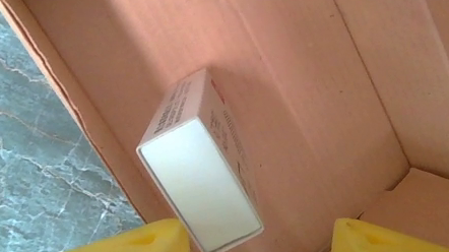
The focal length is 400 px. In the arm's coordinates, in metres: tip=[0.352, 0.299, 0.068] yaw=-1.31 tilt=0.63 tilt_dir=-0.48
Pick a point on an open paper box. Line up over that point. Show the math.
Open paper box: pixel (236, 9)
Spot straight below the gripper: (261, 236)
Offset right in the image ≈ 0.015 m (measured in the arm's xy plane; from this camera angle, the point appears left of the landing spot)
Offset up in the image ≈ 0.063 m
Image right, in the arm's axes = (cos(yaw), sin(yaw)) = (cos(-1.31), sin(-1.31)) = (0.258, -0.966)
Image up, in the arm's axes = (-sin(yaw), cos(yaw)) = (0.966, 0.258)
Move = offset right · image right + offset up · image up = 0.015 · (0.258, -0.966) + 0.063 · (0.966, 0.258) = (0.065, 0.002) m
Goal = tip + move = (0.352, 0.299) + (0.065, 0.002) = (0.417, 0.301) m
Length of the move = √(0.065² + 0.002²) = 0.065 m
Lined up already (within 0.02 m)? 0.065 ≥ 0.02, so no
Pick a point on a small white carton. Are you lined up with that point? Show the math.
Small white carton: pixel (200, 177)
Spot straight below the gripper: (261, 236)
Offset right in the image ≈ -0.016 m
Offset up in the image ≈ 0.017 m
Image right, in the arm's axes = (cos(yaw), sin(yaw)) = (cos(-1.31), sin(-1.31)) = (0.258, -0.966)
Image up, in the arm's axes = (-sin(yaw), cos(yaw)) = (0.966, 0.258)
Move = offset right · image right + offset up · image up = -0.016 · (0.258, -0.966) + 0.017 · (0.966, 0.258) = (0.012, 0.020) m
Goal = tip + move = (0.352, 0.299) + (0.012, 0.020) = (0.364, 0.319) m
Length of the move = √(0.012² + 0.020²) = 0.023 m
Lined up (within 0.02 m)? 0.023 ≥ 0.02, so no
